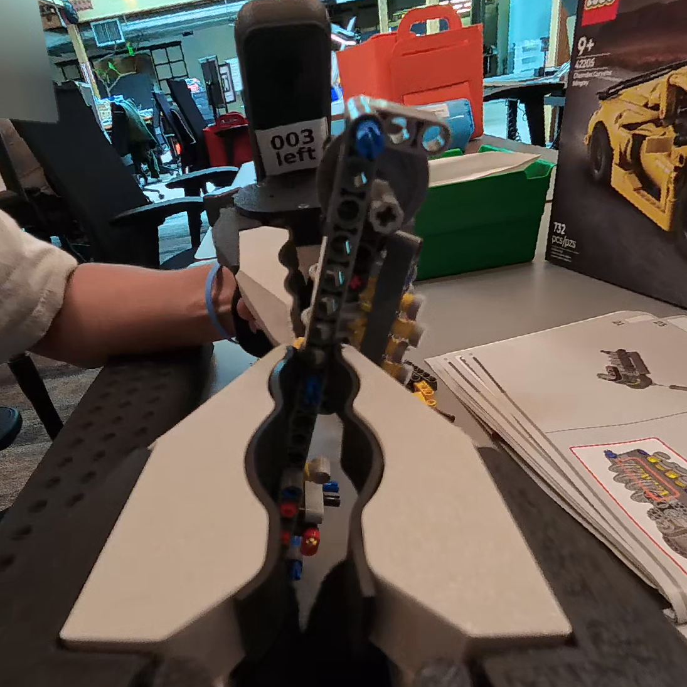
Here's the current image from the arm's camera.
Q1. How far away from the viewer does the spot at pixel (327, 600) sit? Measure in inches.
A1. About 9.0 inches from the camera.

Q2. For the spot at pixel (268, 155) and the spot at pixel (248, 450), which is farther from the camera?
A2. The spot at pixel (268, 155), I'd say.

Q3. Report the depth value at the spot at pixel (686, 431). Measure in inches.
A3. The camera is 11.8 inches from the spot at pixel (686, 431).

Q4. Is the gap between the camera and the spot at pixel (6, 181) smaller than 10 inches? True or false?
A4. false

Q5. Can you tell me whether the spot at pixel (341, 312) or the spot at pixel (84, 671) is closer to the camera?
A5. The spot at pixel (84, 671), I think.

